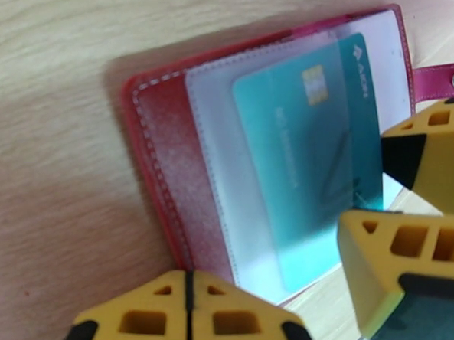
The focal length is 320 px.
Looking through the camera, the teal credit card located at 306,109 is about 9 cm away.
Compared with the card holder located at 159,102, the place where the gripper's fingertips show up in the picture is lower.
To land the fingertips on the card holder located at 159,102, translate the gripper 1 cm left, 5 cm up and 2 cm forward.
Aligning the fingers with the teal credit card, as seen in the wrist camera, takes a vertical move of 5 cm up.
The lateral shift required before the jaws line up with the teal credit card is 4 cm right.
